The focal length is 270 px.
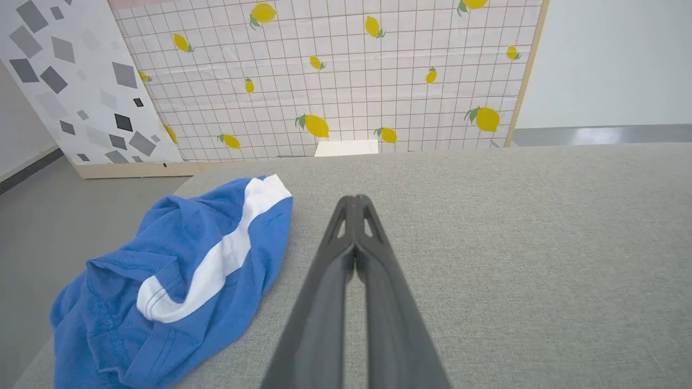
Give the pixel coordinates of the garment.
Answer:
(178, 270)

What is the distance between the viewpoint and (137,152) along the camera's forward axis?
1050 millimetres

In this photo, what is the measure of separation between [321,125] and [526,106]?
804 mm

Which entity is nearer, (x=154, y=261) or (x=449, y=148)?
(x=154, y=261)

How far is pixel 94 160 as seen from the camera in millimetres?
1098

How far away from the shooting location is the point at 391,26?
74.3 cm

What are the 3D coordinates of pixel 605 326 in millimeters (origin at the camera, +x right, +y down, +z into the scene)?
(203, 111, 191)

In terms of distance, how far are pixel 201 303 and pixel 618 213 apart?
0.428m

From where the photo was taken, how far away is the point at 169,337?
0.616 ft

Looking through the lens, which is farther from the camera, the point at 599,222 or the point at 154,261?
the point at 599,222

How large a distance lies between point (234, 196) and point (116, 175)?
125.3cm

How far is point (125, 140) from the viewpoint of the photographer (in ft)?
3.338

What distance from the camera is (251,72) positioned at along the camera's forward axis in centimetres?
83.8

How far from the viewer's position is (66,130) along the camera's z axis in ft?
3.302

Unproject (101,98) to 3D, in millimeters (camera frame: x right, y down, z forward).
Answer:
(-863, -304, 913)

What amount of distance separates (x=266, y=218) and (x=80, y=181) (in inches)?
58.18

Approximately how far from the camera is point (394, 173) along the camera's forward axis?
0.388m
